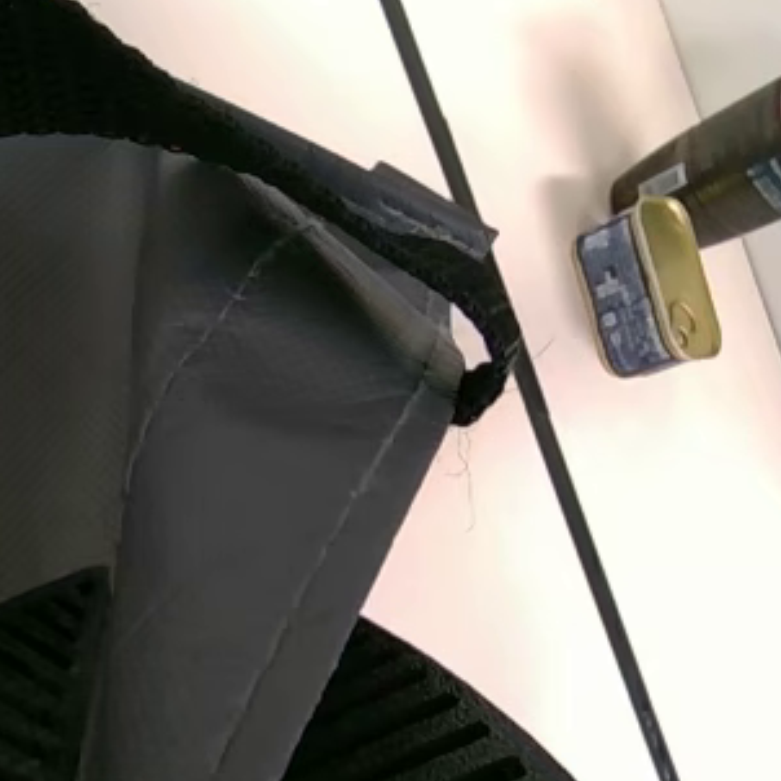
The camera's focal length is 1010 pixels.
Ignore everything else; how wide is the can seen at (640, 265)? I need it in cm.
approximately 7.1 centimetres

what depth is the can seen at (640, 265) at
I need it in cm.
approximately 59.7 centimetres

